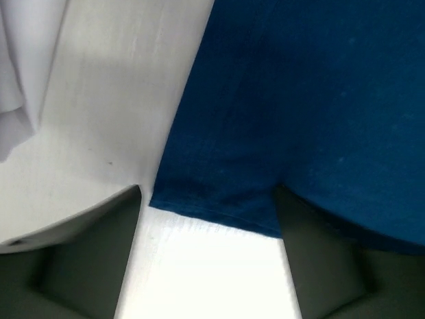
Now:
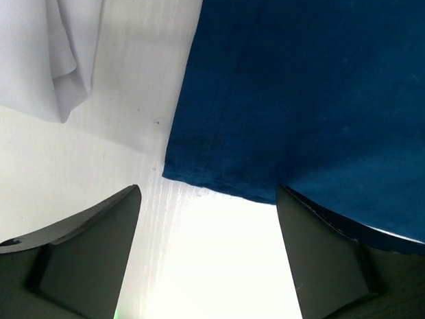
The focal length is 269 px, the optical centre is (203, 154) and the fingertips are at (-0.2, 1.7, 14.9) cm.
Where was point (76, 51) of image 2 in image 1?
[23, 87]
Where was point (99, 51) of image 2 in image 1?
[51, 88]
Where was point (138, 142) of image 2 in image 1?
[90, 180]
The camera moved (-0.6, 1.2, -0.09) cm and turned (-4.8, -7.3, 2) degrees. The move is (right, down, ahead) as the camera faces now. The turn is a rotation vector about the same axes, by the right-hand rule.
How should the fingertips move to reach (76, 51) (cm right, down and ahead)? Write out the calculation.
Same point in image 1: (23, 87)
Lens distortion: small
Corrected for the turn = (23, 87) rotated by (4.8, 7.3, -2) degrees = (63, 74)
Shift in y = 74 − 51 = 23 px
Pixels from centre = 74 − 154 = -80 px
Depth = (focal length × move down − pixels from centre × move ahead) / shift = (269 × 1.2 − (-80) × (-0.09)) / 23 = (322.8 − 7.2) / 23 = 315.6 / 23 = 13.7 cm
Right of the camera = (x − centre x) × depth / focal length = (76 − 203) × 13.7 / 269 = -6.5 cm
Down from the camera = (y − centre y) × depth / focal length = (51 − 154) × 13.7 / 269 = -5.2 cm
Offset = (right, down, depth) − fingertips = (-6.5, -5.2, 13.7) − (-0.2, 1.7, 14.9) = (-6.3, -6.9, -1.2) cm
Would the fingertips close on that exact spot? no
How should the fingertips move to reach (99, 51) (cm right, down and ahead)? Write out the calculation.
Same point in image 1: (51, 88)
Lens distortion: small
Corrected for the turn = (51, 88) rotated by (4.8, 7.3, -2) degrees = (88, 73)
Shift in y = 73 − 51 = 22 px
Pixels from centre = 73 − 154 = -81 px
Depth = (focal length × move down − pixels from centre × move ahead) / shift = (269 × 1.2 − (-81) × (-0.09)) / 22 = (322.8 − 7.29) / 22 = 315.51 / 22 = 14.3 cm
Right of the camera = (x − centre x) × depth / focal length = (99 − 203) × 14.3 / 269 = -5.5 cm
Down from the camera = (y − centre y) × depth / focal length = (51 − 154) × 14.3 / 269 = -5.5 cm
Offset = (right, down, depth) − fingertips = (-5.5, -5.5, 14.3) − (-0.2, 1.7, 14.9) = (-5.3, -7.2, -0.6) cm
Would the fingertips close on that exact spot? no
